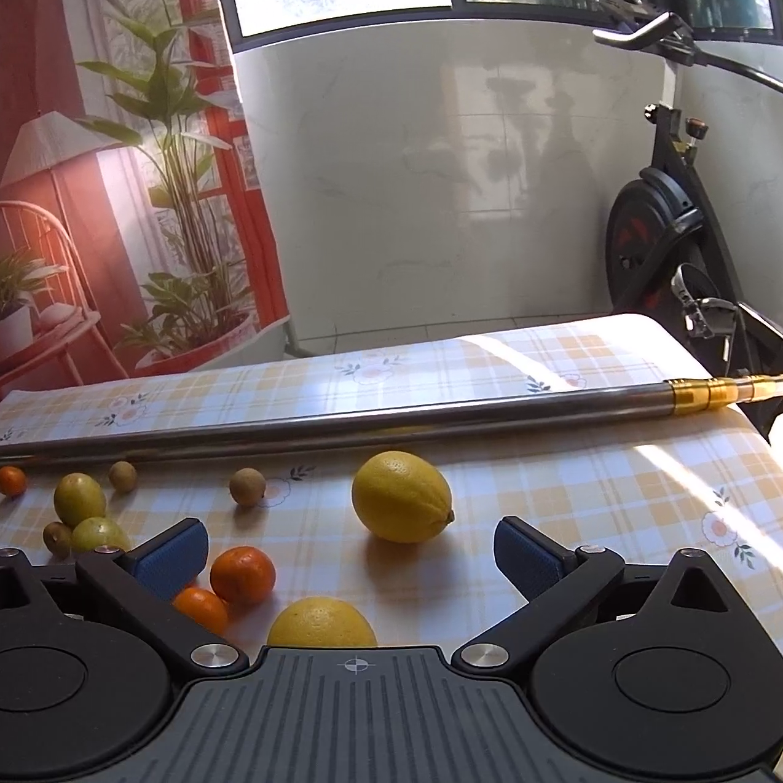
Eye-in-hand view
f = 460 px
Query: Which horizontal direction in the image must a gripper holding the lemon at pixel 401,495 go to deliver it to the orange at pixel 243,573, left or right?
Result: left
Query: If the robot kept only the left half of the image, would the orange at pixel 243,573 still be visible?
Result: yes
